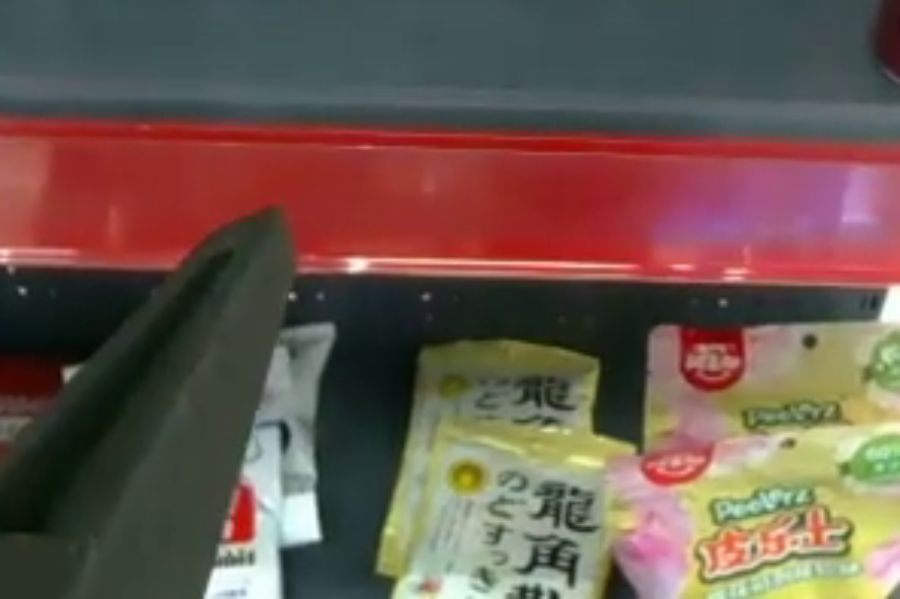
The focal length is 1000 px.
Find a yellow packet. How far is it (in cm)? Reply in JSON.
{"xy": [497, 591], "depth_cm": 59.9}
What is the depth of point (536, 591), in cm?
60.3
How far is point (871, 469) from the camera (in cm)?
48.7
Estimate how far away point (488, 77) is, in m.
0.267
